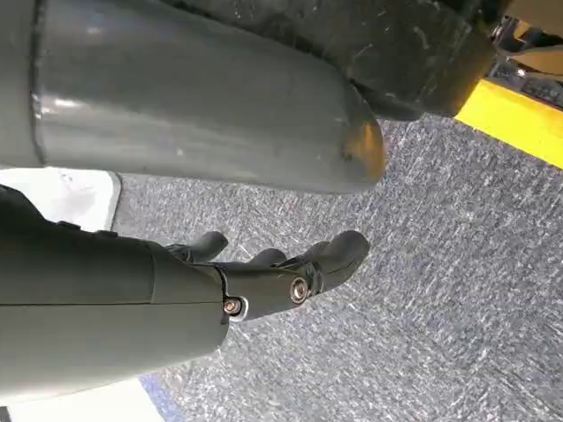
Along the camera's viewing axis, the point at (x=378, y=237) is 53.6 centimeters out.
The additional distance from the camera to the point at (x=212, y=198), beyond the point at (x=387, y=209), is 24.1 centimeters.
The camera's distance to the point at (x=282, y=333) comes out to 66.7 centimeters.
Seen from the camera, the point at (x=353, y=337) lies at a depth of 57.3 centimeters.
Seen from the camera, the point at (x=362, y=352) lies at a depth of 56.4 centimeters.
The z-distance from the camera to the point at (x=491, y=237) is 44.3 centimeters.
The direct distance between the point at (x=353, y=337) and the point at (x=212, y=198) works out to 37.9 centimeters.
